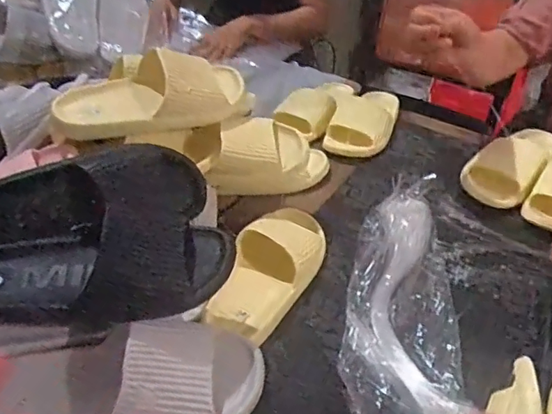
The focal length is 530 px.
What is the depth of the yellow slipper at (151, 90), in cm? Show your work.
Edges: (50, 109), (244, 85)
Actual size across the line of sight ≈ 25.6 cm
Apparent size = √((244 - 50)² + (109 - 85)²) = 195 px
Distance from the camera = focal length · actual size / apparent size = 530 · 25.6 / 195 = 69.6 cm
